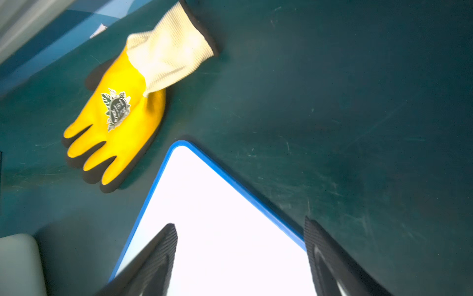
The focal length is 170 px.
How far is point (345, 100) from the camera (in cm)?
11.9
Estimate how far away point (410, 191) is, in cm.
10.3
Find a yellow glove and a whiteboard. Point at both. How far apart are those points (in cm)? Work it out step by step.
Yellow glove: pixel (109, 137), depth ≈ 18.6 cm
Whiteboard: pixel (240, 252), depth ≈ 14.6 cm
Gap across the image ≈ 17.5 cm
Depth gap = 18.6 − 14.6 = 4.0 cm
Straight-line distance = √(gap across the image² + depth gap²) = √(17.5² + 4.0²) = 18.0 cm
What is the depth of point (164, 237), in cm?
8.2
